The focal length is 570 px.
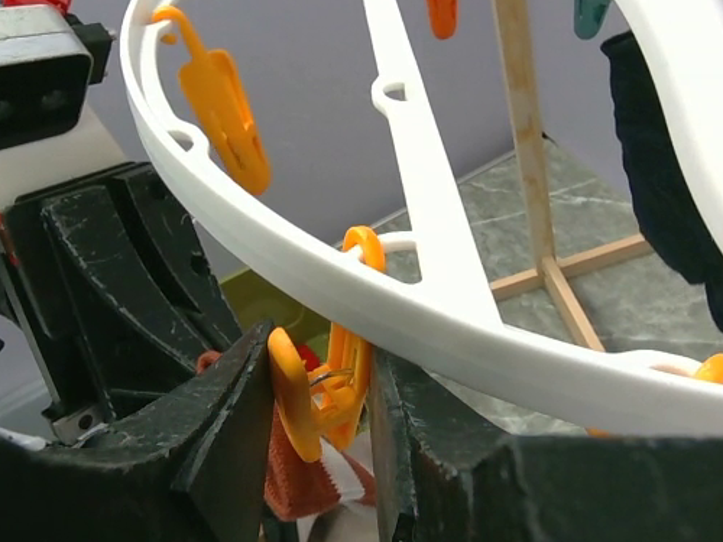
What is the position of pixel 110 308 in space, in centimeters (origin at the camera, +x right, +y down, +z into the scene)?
(-9.3, 1.4, 20.7)

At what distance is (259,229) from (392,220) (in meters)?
0.76

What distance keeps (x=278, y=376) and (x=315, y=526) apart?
0.46 metres

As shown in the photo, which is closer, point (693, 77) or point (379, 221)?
point (693, 77)

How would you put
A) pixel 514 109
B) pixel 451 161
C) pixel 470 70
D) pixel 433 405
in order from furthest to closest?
pixel 451 161
pixel 470 70
pixel 514 109
pixel 433 405

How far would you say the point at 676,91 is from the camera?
0.499 feet

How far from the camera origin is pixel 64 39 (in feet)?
0.59

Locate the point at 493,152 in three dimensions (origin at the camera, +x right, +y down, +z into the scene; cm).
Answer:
(20.9, -18.8, 90.5)

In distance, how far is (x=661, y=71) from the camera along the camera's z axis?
0.516 ft

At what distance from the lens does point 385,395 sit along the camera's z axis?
9.5 cm

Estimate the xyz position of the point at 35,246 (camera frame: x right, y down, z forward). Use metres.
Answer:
(-0.112, -0.008, 0.191)

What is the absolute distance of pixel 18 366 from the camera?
0.85 meters

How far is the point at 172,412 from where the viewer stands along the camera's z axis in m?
0.09

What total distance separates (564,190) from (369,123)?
0.28 m

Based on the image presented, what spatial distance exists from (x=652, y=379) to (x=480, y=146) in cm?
82.6

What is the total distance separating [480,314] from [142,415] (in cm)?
6.2

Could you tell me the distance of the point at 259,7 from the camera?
0.66 metres

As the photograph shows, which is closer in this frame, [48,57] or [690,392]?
[690,392]

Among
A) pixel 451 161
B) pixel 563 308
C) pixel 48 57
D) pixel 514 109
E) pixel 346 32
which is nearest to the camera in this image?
pixel 48 57

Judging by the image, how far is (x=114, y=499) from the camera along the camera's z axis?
4.9 centimetres

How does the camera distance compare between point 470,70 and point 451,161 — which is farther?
point 451,161

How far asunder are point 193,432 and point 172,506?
0.62 inches

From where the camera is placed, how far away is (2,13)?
17.2 centimetres
